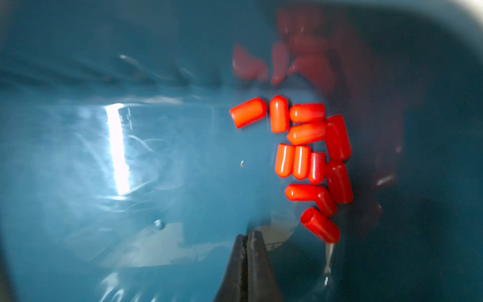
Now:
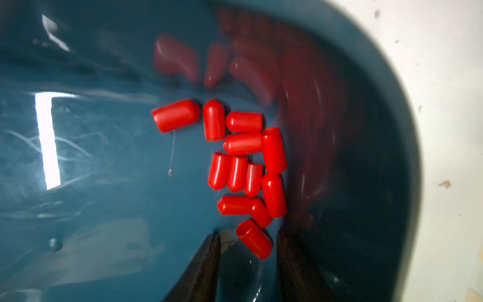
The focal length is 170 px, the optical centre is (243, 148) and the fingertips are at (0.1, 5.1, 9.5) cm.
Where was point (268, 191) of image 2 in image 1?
[333, 178]
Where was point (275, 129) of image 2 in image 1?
[337, 117]
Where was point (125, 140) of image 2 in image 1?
[196, 138]
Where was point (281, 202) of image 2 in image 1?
[347, 189]
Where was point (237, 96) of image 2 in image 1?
[298, 90]
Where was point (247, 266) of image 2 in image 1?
[312, 251]
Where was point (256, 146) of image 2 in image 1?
[320, 135]
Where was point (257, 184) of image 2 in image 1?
[321, 172]
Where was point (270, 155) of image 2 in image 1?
[333, 142]
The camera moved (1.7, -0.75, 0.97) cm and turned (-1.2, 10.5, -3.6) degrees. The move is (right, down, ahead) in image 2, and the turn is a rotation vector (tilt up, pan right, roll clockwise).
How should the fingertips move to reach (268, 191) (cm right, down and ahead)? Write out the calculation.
Same point in image 1: (333, 178)
Lens distortion: small
Corrected for the turn = (333, 178) rotated by (1.2, -10.5, 3.6) degrees = (294, 177)
Parallax in x = 294 - 268 = 26 px
Pixels from centre = 294 - 243 = 51 px
Depth = (focal length * move right - pixels from centre * move ahead) / parallax = (170 * 1.7 - 51 * 0.97) / 26 = (289 - 49.47) / 26 = 239.53 / 26 = 9.2 cm
Right of the camera = (x - centre x) * depth / focal length = (268 - 243) * 9.2 / 170 = 1.4 cm
Down from the camera = (y - centre y) * depth / focal length = (191 - 148) * 9.2 / 170 = 2.3 cm
Offset = (right, down, depth) - fingertips = (1.4, 2.3, 9.2) - (0.1, 5.1, 9.5) = (1.3, -2.8, -0.3) cm
Between the fingers? no
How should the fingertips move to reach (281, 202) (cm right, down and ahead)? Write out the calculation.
Same point in image 1: (347, 189)
Lens distortion: small
Corrected for the turn = (347, 189) rotated by (1.2, -10.5, 3.6) degrees = (305, 187)
Parallax in x = 305 - 281 = 24 px
Pixels from centre = 305 - 243 = 62 px
Depth = (focal length * move right - pixels from centre * move ahead) / parallax = (170 * 1.7 - 62 * 0.97) / 24 = (289 - 60.14) / 24 = 228.86 / 24 = 9.5 cm
Right of the camera ≈ 2.2 cm
Down from the camera ≈ 2.8 cm
Offset = (right, down, depth) - fingertips = (2.2, 2.8, 9.5) - (0.1, 5.1, 9.5) = (2.1, -2.3, 0.0) cm
Between the fingers? no
